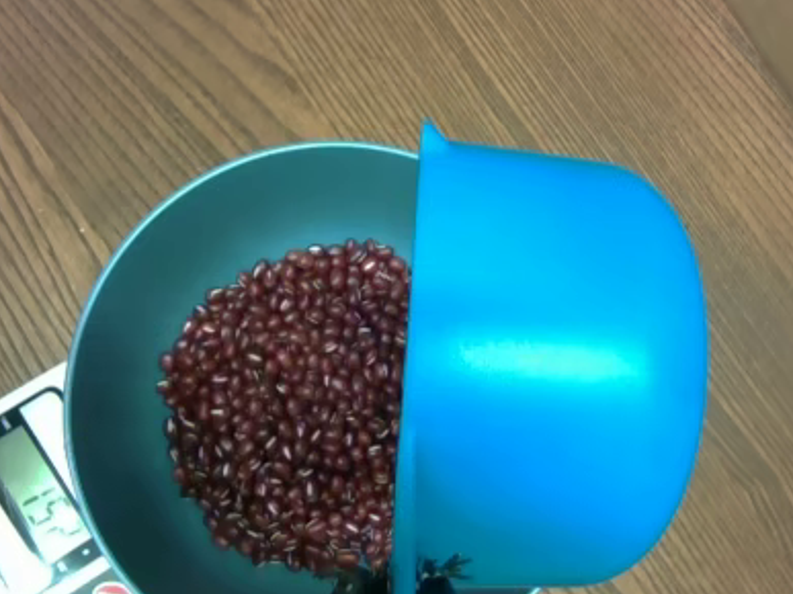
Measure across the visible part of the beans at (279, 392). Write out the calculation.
Actual span ≈ 11.6 cm
Opposite edges: (267, 562), (290, 252)
Span in pixels = √((290 - 267)² + (562 - 252)²) = 311 px
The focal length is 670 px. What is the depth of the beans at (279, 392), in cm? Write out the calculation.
Depth = focal length · actual span / span in pixels = 670 · 11.6 / 311 = 25.0 cm
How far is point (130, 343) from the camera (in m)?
0.217
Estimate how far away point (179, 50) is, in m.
0.314
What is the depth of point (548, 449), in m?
0.102
